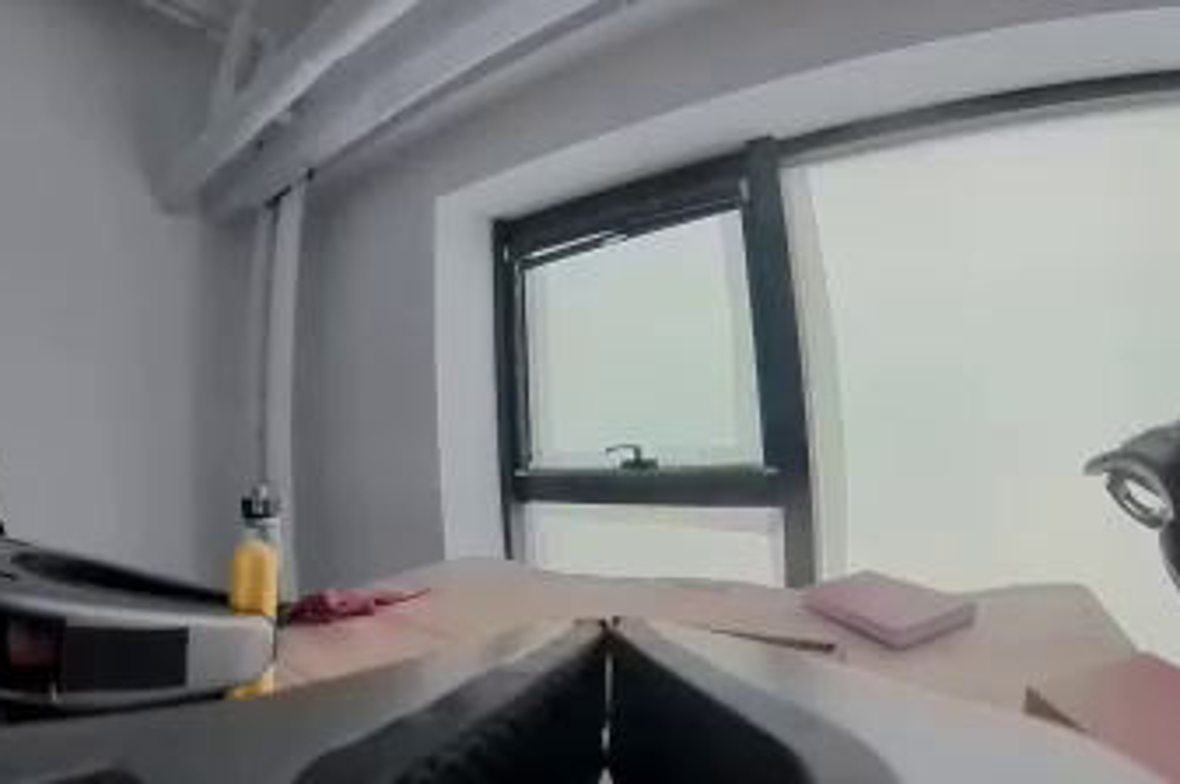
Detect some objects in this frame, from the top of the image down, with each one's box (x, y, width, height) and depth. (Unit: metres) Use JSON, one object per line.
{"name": "yellow bottle", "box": [228, 486, 52, 134], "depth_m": 0.162}
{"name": "pink book", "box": [805, 570, 172, 78], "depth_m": 0.689}

